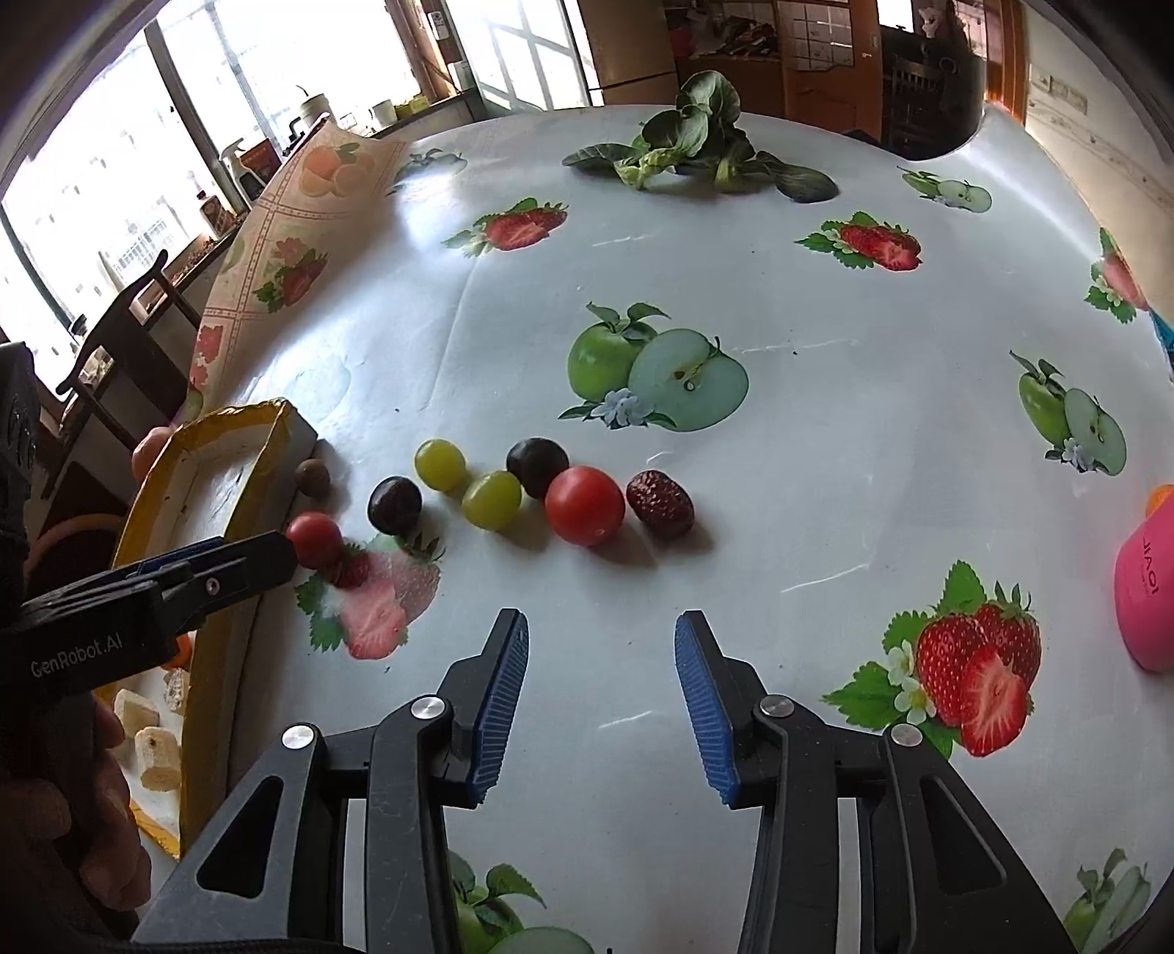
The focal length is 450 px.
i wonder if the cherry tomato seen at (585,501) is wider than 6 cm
nope
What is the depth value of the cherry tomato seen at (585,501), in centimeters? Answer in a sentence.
Seen from the camera, the cherry tomato seen at (585,501) lies at a depth of 16.6 cm.
